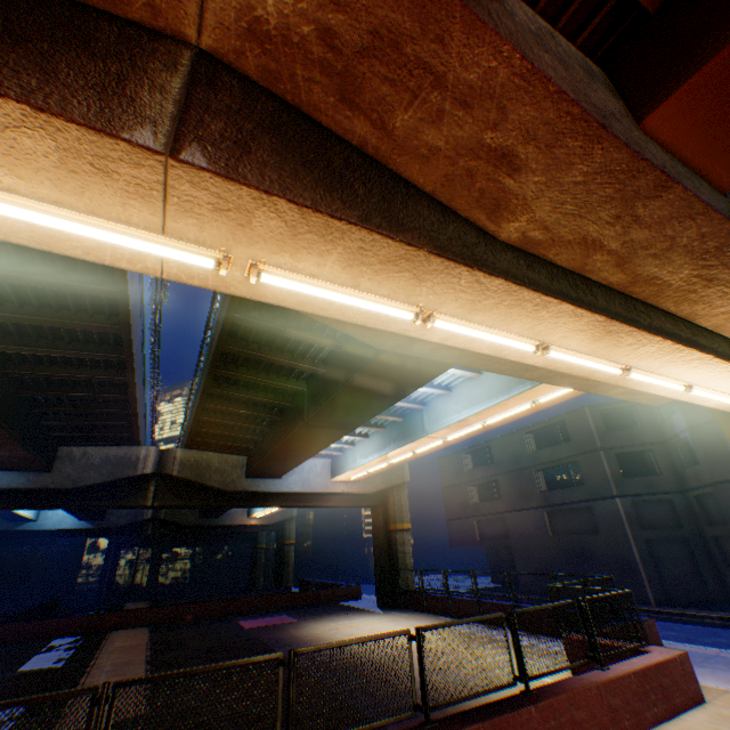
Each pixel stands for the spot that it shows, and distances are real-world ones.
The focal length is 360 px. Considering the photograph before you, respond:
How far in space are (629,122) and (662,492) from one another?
2606 cm

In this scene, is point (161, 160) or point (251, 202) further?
point (251, 202)

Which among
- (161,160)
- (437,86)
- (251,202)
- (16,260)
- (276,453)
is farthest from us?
(276,453)

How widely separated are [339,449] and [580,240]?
65.8ft

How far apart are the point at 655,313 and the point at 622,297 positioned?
90 centimetres

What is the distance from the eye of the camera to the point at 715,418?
36.1ft

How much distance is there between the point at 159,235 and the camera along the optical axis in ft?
10.9

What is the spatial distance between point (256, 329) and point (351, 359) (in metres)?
2.94

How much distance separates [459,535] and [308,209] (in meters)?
36.7

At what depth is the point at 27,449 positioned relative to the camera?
14320mm

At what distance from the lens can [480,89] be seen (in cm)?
328

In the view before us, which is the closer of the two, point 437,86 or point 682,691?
point 437,86

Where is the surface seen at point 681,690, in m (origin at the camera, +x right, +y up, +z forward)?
(7.00, -7.20, 8.07)

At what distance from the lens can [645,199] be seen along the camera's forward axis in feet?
13.3

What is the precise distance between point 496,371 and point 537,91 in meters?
5.58

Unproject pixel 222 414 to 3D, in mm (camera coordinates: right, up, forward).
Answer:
(-6638, -2319, 17062)

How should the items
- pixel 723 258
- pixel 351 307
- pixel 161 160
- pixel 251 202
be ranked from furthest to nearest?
1. pixel 723 258
2. pixel 351 307
3. pixel 251 202
4. pixel 161 160

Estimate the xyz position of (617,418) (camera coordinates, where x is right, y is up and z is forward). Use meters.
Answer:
(17.51, -3.68, 25.30)

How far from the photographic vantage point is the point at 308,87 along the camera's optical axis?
3.51 m

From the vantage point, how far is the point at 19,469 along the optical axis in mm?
17047

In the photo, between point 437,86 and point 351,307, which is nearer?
point 437,86

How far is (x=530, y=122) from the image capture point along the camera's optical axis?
341 centimetres

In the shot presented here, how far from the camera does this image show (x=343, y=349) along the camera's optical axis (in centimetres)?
1101
